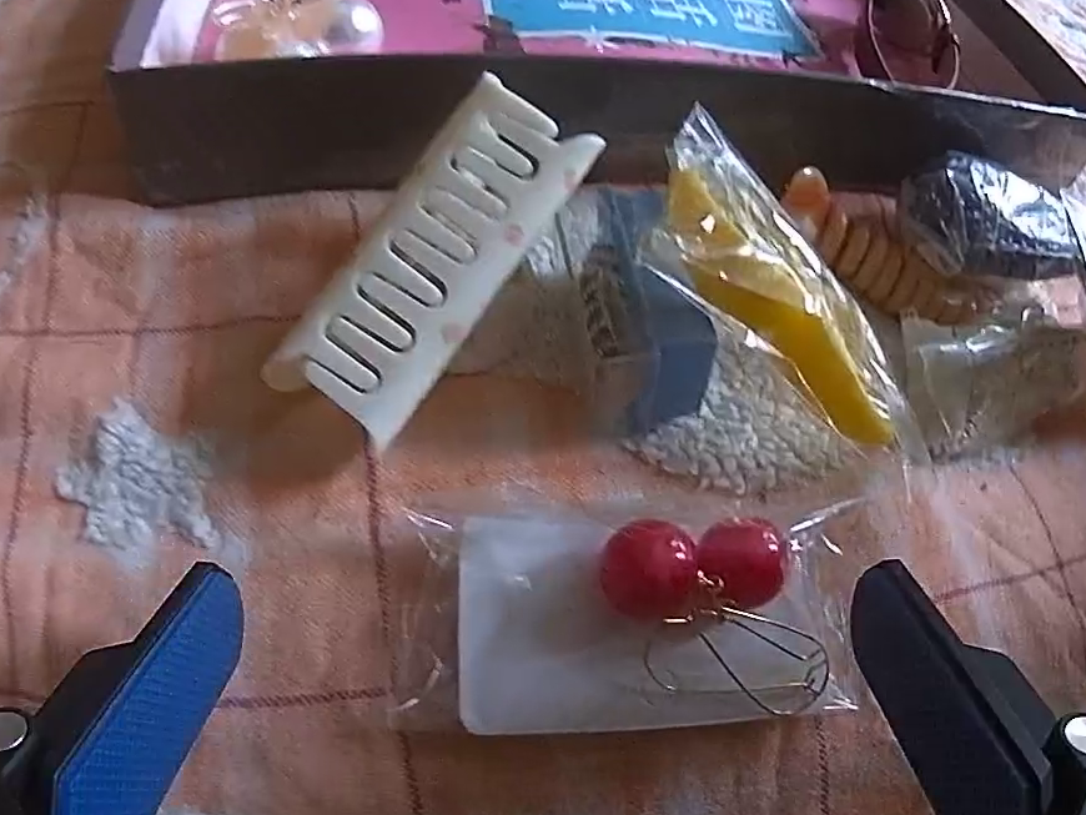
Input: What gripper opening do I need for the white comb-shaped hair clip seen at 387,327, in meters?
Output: 0.025 meters
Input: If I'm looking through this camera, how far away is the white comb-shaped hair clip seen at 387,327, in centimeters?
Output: 13.5 centimeters
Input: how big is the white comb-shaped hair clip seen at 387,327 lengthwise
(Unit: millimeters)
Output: 66 millimeters
